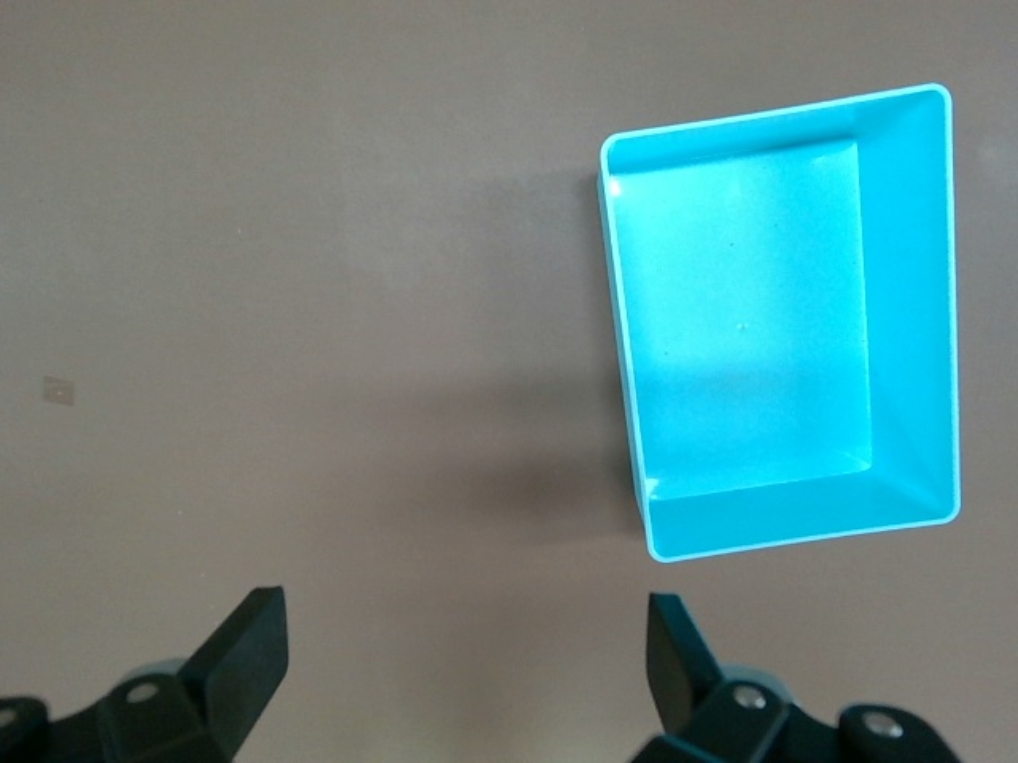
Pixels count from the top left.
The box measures 24 cm across.
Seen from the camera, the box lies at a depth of 49 cm.
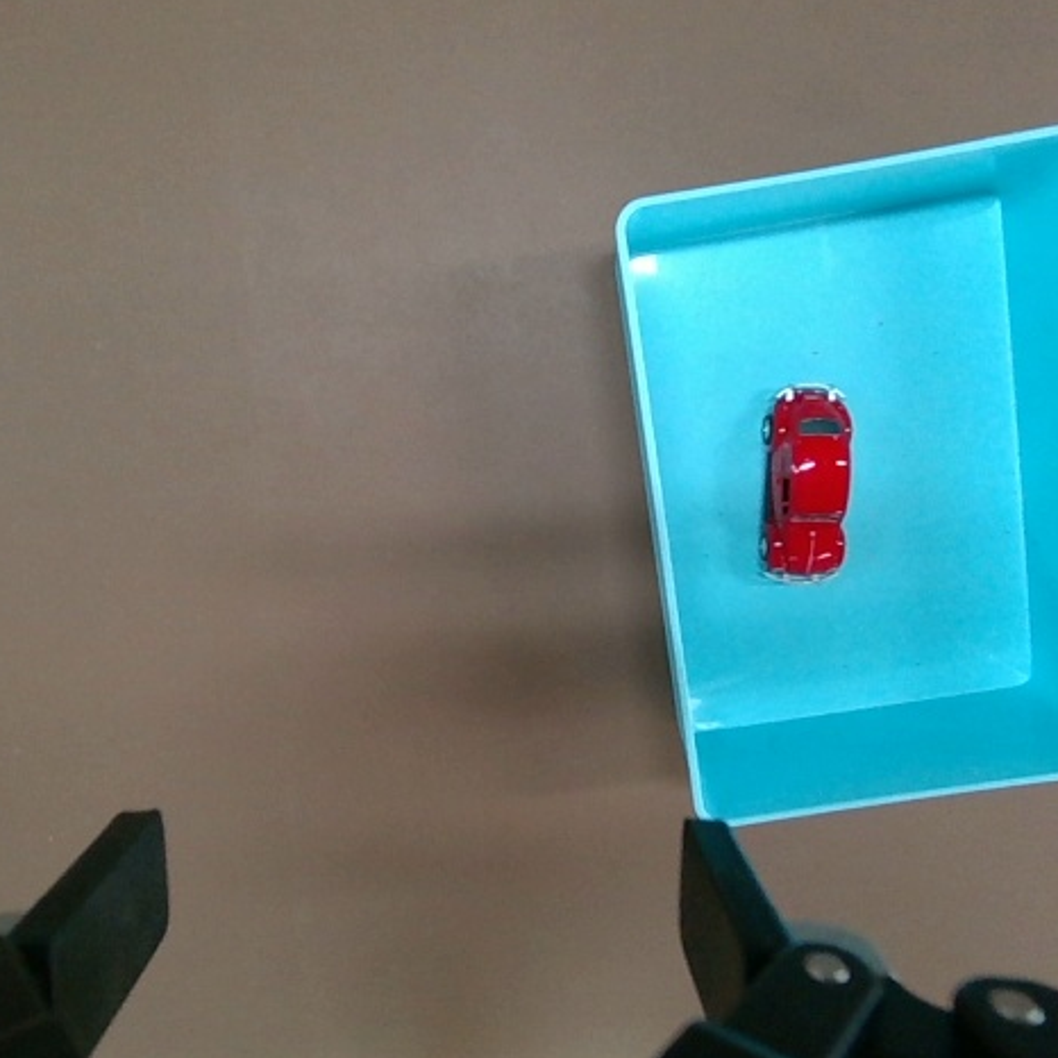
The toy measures 4 cm across.
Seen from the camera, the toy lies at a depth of 49 cm.
